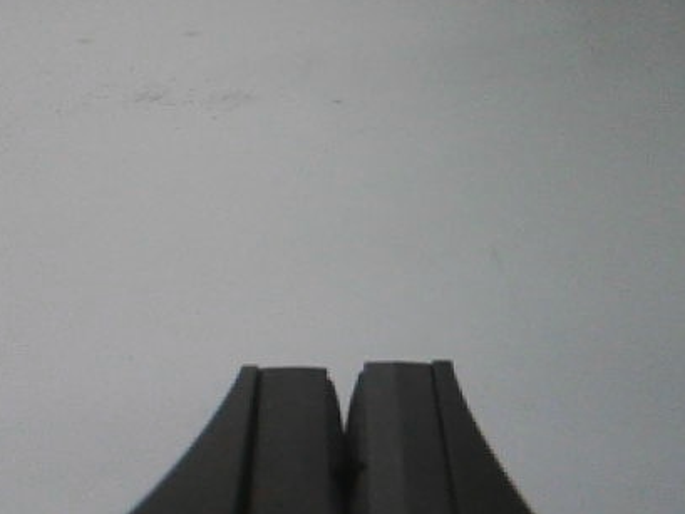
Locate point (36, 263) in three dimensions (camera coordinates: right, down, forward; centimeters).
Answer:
(-60.0, 1.3, 162.9)

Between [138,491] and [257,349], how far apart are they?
312 millimetres

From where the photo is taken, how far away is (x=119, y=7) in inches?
112.36

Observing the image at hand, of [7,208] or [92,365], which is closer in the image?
[92,365]

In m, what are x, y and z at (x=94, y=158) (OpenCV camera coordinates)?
(-0.590, -0.235, 1.965)

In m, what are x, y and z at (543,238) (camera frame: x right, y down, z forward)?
(0.391, -0.035, 1.600)

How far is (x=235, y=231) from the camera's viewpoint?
1680 millimetres

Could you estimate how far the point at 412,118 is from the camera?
2.049m

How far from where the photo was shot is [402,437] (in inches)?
4.77

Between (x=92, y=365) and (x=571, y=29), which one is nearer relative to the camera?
(x=92, y=365)

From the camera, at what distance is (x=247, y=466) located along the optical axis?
0.382 feet

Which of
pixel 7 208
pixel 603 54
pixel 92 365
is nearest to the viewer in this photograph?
pixel 92 365

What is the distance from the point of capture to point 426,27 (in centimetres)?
254.6

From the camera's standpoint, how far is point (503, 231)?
1629 mm

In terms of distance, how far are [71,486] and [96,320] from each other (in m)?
0.358

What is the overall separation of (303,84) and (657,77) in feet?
3.080

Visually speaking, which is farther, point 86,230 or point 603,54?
point 603,54

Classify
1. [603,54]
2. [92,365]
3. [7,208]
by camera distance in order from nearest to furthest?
1. [92,365]
2. [7,208]
3. [603,54]

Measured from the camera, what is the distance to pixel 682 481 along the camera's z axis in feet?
3.737

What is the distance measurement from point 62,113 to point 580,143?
1.326m

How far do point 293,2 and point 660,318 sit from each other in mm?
1853

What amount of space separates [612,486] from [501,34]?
1.664 meters

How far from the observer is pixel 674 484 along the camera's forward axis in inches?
44.68
